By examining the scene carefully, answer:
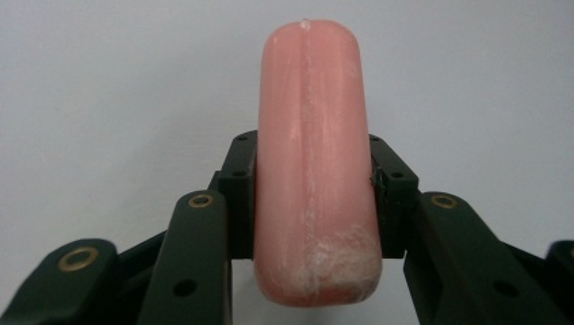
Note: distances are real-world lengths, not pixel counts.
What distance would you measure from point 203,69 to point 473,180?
15.6cm

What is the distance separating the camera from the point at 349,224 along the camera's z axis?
0.07m

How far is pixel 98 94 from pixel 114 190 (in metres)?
0.06

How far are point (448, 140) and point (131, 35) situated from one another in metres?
0.19

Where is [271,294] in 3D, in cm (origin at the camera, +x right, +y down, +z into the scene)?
(-0.4, 3.3, 7.4)

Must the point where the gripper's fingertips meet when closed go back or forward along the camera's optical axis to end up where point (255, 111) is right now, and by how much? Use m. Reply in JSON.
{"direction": "forward", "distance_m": 0.043}

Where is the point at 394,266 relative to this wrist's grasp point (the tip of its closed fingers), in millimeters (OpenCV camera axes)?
(40, 40, 21)

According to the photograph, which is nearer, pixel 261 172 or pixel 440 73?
pixel 261 172

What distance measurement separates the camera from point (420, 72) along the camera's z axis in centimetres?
17.4

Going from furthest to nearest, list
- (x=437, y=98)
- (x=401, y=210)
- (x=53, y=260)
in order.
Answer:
(x=437, y=98) > (x=401, y=210) > (x=53, y=260)

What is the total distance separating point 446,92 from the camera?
17.1 cm

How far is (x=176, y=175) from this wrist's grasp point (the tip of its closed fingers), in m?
0.07

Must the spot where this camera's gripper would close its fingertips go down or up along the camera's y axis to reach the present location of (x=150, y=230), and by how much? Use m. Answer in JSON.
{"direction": "down", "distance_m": 0.023}

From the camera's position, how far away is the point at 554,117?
17.1cm

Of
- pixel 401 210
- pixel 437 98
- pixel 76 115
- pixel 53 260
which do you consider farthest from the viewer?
pixel 437 98

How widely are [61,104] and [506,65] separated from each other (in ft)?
0.84

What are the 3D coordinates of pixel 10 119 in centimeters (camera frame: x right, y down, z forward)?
(-13.7, -2.1, 14.4)

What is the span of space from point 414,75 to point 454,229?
0.13 m

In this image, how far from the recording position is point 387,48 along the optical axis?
0.18 metres

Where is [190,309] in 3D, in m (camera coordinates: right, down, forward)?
(-0.016, 0.024, 0.047)

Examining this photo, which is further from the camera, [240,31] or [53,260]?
[240,31]

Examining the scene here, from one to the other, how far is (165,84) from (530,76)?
0.22m

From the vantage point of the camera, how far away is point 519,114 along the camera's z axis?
0.556ft

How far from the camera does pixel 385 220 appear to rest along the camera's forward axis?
81mm

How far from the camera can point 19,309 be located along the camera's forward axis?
1.86 inches

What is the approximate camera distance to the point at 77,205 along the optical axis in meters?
0.13

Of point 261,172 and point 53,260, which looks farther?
point 261,172
